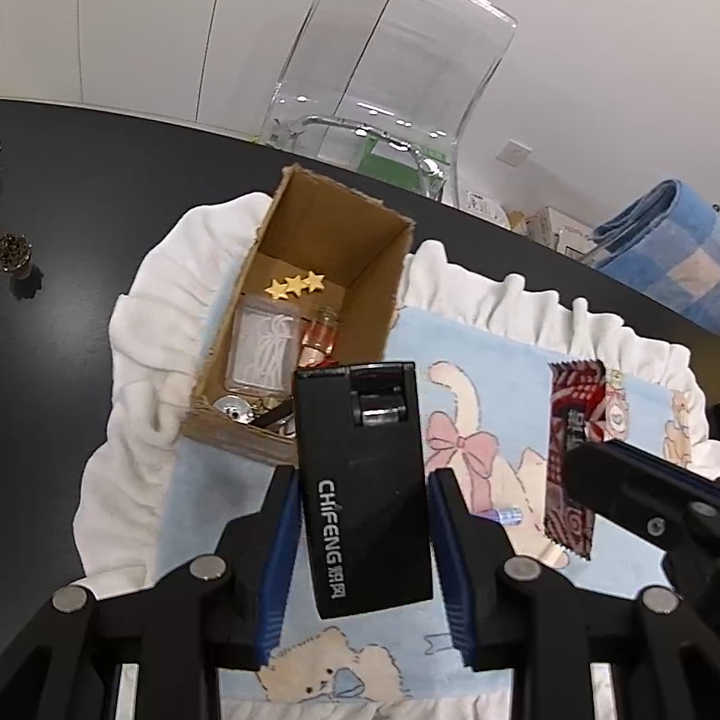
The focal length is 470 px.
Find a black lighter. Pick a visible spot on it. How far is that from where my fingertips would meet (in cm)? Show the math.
Where the fingertips would meet: pixel (364, 480), depth ≈ 13.1 cm
Black lighter: pixel (356, 413), depth ≈ 11.5 cm
Forward = object depth − fingertip depth = 11.5 − 13.1 = -1.6 cm
Right of the fingertips ≈ -0.2 cm
Down from the fingertips ≈ -2.1 cm
Total distance = √(forward² + right² + down²) = √((-1.6)² + (-0.2)² + (-2.1)²) = 2.6 cm
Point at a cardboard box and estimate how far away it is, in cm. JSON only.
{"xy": [326, 228], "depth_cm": 38.5}
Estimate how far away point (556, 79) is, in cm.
104.7
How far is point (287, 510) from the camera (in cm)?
10.0
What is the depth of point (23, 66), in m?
0.986
